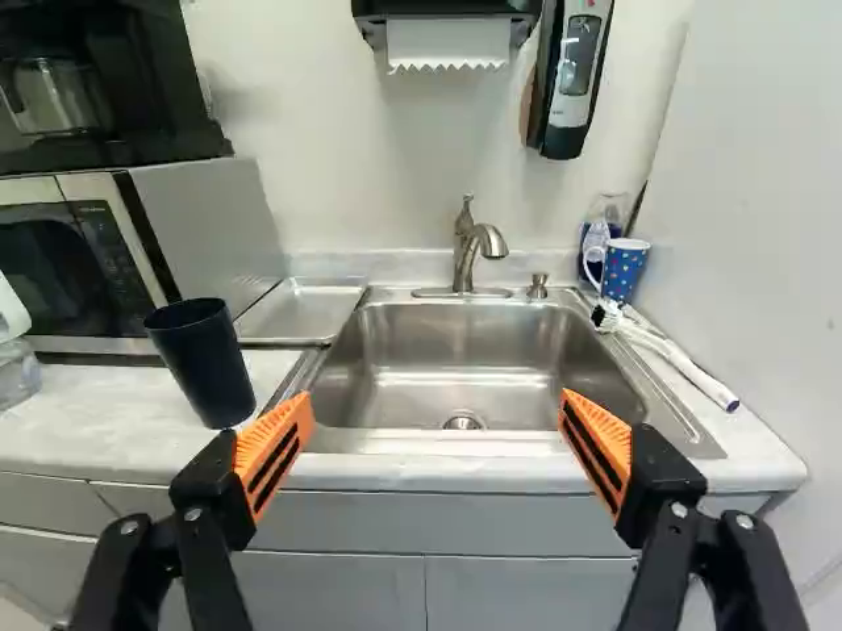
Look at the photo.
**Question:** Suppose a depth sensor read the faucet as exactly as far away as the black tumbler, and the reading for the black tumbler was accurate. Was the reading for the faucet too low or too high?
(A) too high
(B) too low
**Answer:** B

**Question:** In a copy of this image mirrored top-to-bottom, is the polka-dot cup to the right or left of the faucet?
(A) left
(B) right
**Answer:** B

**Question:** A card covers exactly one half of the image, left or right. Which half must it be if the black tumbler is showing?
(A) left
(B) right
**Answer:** B

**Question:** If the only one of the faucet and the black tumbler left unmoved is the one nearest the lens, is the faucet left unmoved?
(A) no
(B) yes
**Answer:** A

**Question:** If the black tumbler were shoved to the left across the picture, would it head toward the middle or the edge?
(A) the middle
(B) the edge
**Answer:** B

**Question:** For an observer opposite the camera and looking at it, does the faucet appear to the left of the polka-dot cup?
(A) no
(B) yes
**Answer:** A

